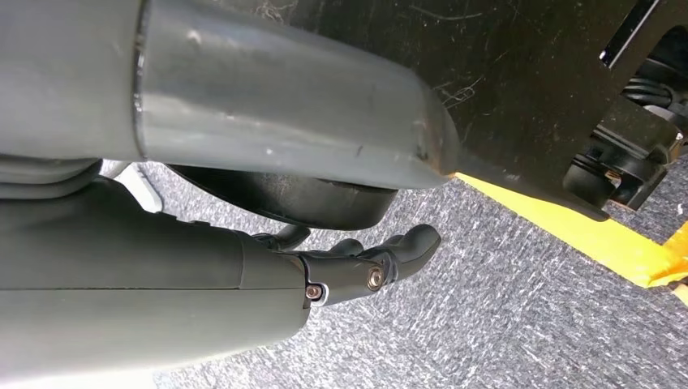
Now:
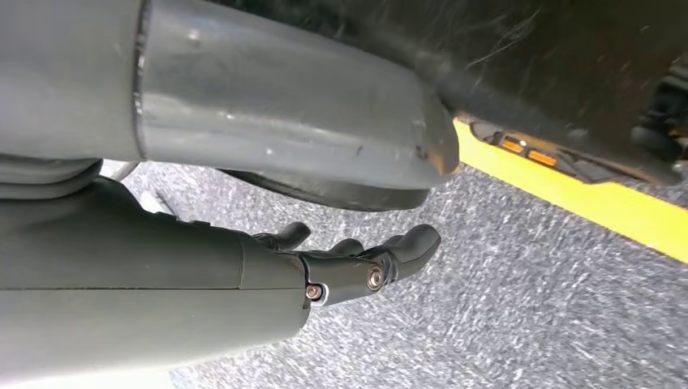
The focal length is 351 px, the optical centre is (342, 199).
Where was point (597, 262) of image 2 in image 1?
[553, 274]
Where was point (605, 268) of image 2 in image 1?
[559, 279]
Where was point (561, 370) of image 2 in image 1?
[510, 370]
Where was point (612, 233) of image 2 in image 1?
[569, 248]
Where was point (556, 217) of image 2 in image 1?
[521, 228]
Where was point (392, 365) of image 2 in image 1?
[356, 354]
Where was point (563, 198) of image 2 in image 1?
[529, 211]
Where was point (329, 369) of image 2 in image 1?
[296, 354]
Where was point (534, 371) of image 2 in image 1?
[486, 369]
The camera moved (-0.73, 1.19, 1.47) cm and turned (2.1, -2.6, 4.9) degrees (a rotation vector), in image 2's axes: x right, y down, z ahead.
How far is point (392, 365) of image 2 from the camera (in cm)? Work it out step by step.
Same point in image 1: (356, 354)
Lens distortion: small
Without the rotation = (356, 354) rotated by (-2.1, 2.6, -4.9) degrees = (386, 368)
Parallax in x = 386 − 392 = -6 px, too small to triangulate
Estimated depth ≈ 60.9 cm
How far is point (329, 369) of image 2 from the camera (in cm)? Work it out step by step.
Same point in image 1: (296, 354)
Lens distortion: small
Without the rotation = (296, 354) rotated by (-2.1, 2.6, -4.9) degrees = (326, 372)
Parallax in x = 326 − 329 = -3 px, too small to triangulate
Estimated depth ≈ 69.0 cm
